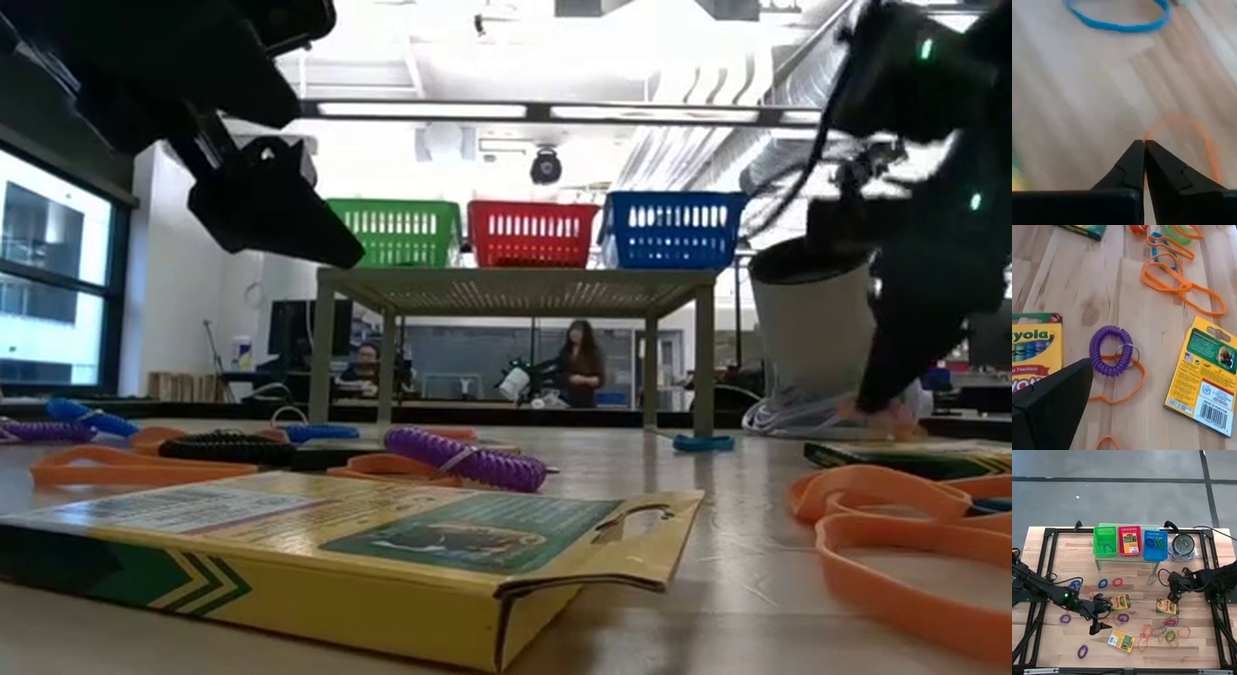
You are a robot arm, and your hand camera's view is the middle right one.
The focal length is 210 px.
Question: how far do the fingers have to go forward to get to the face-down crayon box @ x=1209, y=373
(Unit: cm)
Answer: 10.3 cm

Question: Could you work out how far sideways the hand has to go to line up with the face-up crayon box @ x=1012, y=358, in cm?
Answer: Left by 12.7 cm

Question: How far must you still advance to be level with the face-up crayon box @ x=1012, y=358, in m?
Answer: 0.062 m

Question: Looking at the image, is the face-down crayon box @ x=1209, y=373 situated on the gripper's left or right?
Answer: Right

